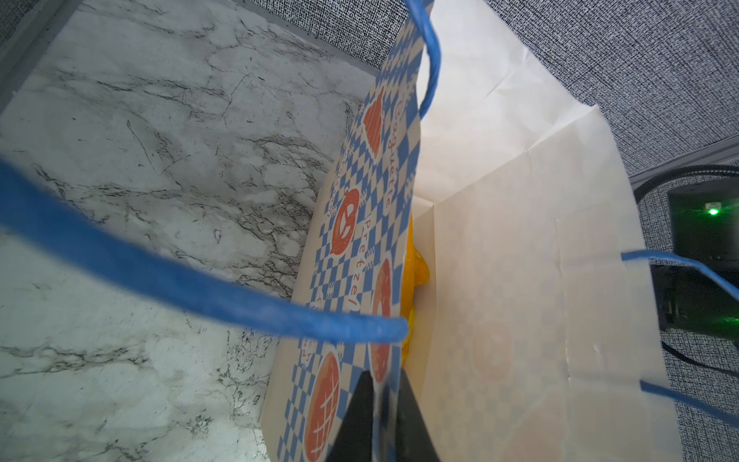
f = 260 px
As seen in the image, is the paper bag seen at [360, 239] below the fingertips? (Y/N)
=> N
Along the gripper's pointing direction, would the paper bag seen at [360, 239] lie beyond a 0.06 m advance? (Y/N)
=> N
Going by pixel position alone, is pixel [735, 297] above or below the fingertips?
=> above
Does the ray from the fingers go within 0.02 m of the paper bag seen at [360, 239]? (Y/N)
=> N
